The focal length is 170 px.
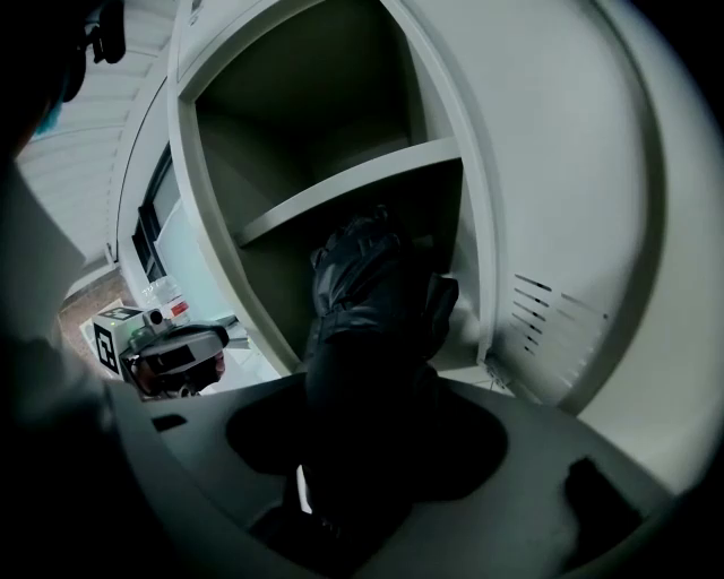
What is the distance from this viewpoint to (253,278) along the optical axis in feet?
0.749

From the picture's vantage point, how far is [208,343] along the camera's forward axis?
13.3 centimetres

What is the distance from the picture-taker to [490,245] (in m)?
0.099

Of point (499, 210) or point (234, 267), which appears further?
point (234, 267)

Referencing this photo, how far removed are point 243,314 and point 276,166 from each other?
1.079 ft

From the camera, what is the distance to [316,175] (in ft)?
1.513

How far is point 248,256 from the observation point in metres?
0.224

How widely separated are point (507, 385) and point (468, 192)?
0.596 feet

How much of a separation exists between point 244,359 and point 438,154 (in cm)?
186.4

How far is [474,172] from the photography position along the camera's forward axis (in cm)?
8.5

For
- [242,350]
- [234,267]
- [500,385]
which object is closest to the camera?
[500,385]

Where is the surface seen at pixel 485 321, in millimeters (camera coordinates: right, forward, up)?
(102, 125, -28)

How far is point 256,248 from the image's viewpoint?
0.240m

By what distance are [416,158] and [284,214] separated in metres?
0.150

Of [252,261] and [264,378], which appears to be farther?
[264,378]

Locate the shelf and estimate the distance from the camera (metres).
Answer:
[351,187], 0.151 metres

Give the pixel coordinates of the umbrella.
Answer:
(368,295)

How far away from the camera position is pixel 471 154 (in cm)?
8.1

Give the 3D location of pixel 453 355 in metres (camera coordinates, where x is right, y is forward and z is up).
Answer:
(0.101, 0.174, -0.076)
